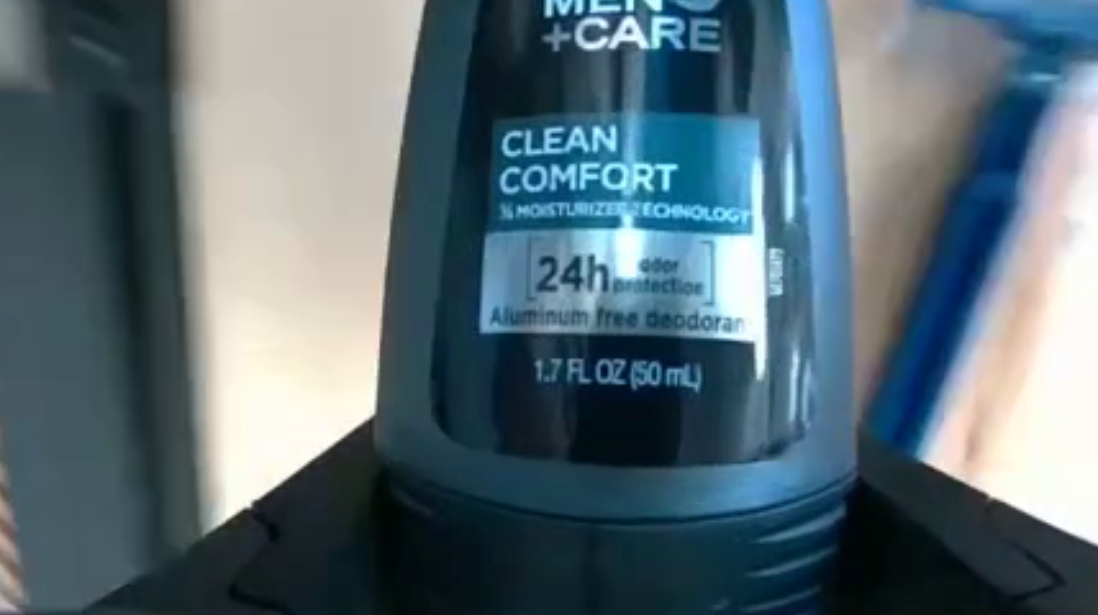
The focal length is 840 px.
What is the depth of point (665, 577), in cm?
6.6
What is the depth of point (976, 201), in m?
0.12
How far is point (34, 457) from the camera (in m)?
0.15
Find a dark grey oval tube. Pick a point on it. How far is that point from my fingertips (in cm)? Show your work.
Where the fingertips would meet: at (610, 449), depth ≈ 10.9 cm
Dark grey oval tube: at (616, 411), depth ≈ 6.6 cm
Ahead = object depth - fingertip depth = 6.6 - 10.9 = -4.3 cm
Right of the fingertips ≈ -0.4 cm
Down from the fingertips ≈ -1.0 cm
Distance = √(ahead² + right² + down²) = √((-4.3)² + (-0.4)² + (-1.0)²) = 4.4 cm
